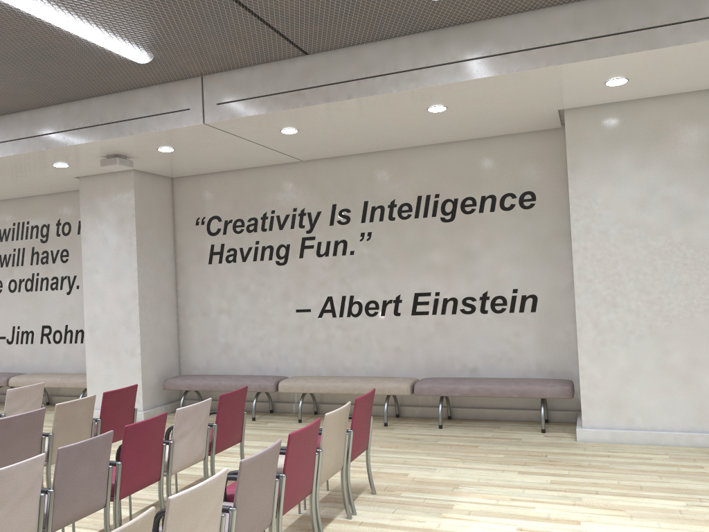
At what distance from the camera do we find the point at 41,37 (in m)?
5.24

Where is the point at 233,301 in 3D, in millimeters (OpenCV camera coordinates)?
(-1772, 515, 9008)

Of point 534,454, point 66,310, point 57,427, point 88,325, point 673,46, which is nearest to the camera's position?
point 673,46

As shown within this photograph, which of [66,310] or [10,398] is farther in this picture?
[66,310]

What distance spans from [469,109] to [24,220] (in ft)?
26.4

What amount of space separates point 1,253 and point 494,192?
27.9 ft

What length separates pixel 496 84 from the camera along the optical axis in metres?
5.53

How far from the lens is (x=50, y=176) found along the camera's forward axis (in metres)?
8.77

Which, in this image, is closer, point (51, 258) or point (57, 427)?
point (57, 427)

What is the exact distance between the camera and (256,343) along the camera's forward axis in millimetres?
8858

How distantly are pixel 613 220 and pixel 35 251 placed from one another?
9058 mm

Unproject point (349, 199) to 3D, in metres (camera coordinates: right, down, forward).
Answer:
(-0.07, -0.91, 8.36)

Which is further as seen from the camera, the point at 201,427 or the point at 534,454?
the point at 534,454

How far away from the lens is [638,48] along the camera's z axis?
16.1ft

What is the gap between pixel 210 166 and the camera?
8.63 metres

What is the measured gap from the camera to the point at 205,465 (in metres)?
5.08

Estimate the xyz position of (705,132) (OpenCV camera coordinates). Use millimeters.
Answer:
(3466, -1323, 6069)

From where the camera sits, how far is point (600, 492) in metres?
4.94

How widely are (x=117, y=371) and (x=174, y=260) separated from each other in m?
1.82

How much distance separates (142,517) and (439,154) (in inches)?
247

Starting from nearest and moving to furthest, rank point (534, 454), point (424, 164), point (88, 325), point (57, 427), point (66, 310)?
point (57, 427)
point (534, 454)
point (424, 164)
point (88, 325)
point (66, 310)

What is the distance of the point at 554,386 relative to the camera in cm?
685

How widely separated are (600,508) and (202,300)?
249 inches
